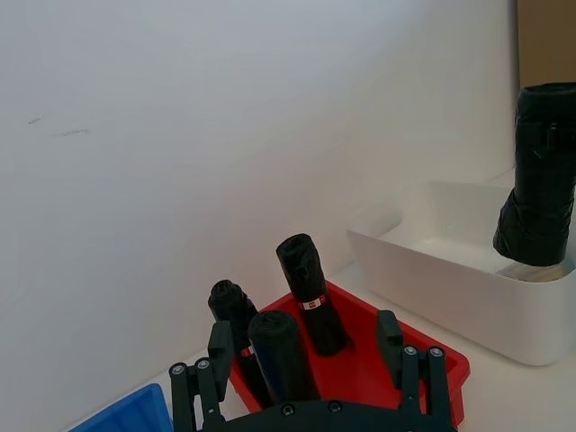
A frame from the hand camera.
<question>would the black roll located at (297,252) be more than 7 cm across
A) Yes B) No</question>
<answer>B</answer>
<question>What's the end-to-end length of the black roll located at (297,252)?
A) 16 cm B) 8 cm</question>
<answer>A</answer>
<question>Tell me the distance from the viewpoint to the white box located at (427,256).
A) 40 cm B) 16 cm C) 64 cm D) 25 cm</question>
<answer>A</answer>
